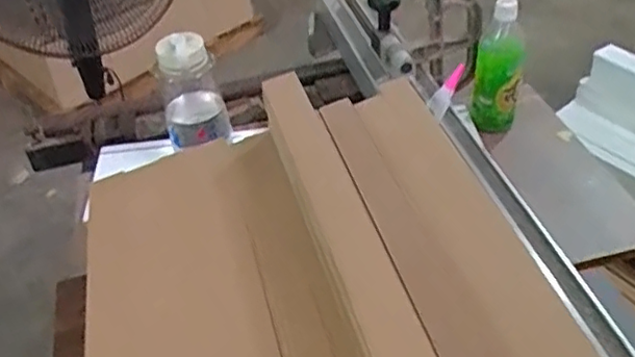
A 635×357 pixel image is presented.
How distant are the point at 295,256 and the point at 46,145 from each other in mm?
830

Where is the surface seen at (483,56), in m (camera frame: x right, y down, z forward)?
(0.234, -0.172, 0.920)

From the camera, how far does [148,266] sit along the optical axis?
574mm

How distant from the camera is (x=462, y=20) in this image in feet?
3.006

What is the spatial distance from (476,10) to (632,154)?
1.095 metres

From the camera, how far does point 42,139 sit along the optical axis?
1.263 meters

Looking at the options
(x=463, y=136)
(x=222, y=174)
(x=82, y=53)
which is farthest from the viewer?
(x=82, y=53)

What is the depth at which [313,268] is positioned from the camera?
62.8 centimetres

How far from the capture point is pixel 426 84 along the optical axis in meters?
0.924

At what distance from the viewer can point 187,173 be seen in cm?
69.9

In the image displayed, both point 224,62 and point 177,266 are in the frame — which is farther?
point 224,62

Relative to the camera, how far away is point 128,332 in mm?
576

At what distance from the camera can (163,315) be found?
58.2 centimetres

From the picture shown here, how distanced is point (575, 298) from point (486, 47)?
408 millimetres

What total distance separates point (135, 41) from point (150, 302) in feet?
2.722

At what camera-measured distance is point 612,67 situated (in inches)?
71.60

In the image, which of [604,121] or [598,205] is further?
[604,121]

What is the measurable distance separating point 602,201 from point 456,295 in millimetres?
450

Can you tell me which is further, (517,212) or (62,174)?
(62,174)

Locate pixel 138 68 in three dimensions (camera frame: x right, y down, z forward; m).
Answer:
(-0.397, -0.245, 1.456)

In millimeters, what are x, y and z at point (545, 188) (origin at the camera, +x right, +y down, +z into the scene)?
(327, 15, 935)

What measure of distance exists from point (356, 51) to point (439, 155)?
317 mm

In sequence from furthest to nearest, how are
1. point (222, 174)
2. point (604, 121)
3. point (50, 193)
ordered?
point (50, 193) > point (604, 121) > point (222, 174)
